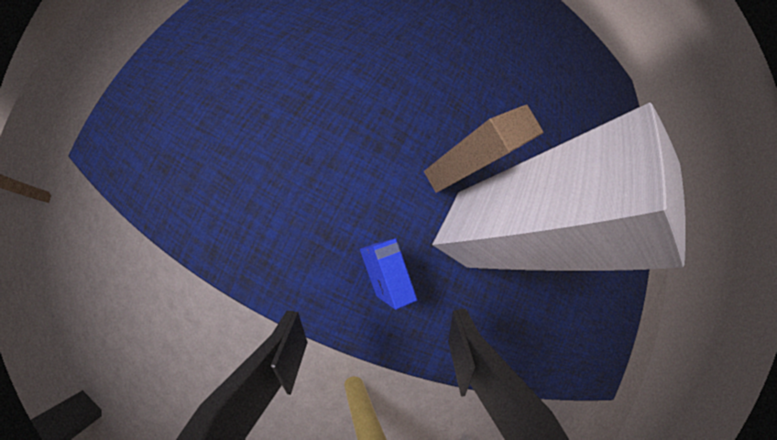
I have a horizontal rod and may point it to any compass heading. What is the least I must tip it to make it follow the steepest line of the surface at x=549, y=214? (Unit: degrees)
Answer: 90
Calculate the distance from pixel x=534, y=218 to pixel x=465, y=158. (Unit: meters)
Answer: 0.077
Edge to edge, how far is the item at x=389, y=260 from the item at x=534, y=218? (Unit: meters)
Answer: 0.048
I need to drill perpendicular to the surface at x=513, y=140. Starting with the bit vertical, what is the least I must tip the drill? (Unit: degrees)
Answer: 0
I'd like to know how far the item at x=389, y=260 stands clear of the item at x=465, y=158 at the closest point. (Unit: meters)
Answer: 0.074
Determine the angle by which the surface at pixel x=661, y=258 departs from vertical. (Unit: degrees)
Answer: 0
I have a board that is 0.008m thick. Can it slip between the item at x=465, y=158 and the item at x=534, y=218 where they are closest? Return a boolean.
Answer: true
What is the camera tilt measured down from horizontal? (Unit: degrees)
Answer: 73
